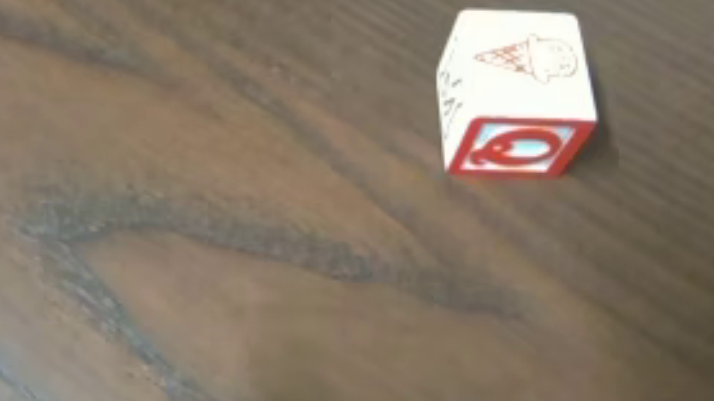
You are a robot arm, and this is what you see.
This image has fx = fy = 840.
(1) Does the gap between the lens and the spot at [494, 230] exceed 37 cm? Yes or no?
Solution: No
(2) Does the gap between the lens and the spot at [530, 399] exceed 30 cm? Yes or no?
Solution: No
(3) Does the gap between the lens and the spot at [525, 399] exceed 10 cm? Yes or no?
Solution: Yes
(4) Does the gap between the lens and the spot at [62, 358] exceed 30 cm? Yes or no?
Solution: No
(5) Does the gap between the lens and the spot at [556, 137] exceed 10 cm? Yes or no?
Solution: Yes
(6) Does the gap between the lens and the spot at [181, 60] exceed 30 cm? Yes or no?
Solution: No
